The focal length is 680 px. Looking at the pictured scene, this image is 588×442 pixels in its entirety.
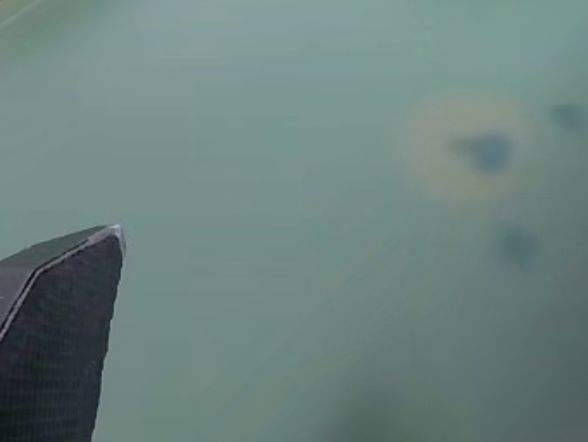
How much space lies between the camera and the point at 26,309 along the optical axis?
7.1cm

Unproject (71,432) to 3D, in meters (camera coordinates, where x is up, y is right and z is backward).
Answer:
(-0.024, -0.026, -0.079)

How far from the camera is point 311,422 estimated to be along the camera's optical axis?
12.9 centimetres

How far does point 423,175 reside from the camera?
174mm

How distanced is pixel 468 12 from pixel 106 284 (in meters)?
0.172

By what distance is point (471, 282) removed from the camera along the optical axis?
15.3 cm

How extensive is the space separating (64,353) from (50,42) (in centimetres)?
14.9

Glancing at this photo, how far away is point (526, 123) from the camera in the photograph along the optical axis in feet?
0.620

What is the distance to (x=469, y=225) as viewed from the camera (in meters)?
0.164

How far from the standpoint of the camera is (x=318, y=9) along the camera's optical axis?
0.220 m

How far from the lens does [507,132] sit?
18.7 centimetres

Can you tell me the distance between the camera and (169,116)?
184 millimetres

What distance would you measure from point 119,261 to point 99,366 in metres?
0.017

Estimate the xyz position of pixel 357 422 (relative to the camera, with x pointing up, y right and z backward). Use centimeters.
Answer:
(-3.8, 1.2, -13.0)

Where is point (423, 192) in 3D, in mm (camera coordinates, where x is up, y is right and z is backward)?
(7, 32, -171)
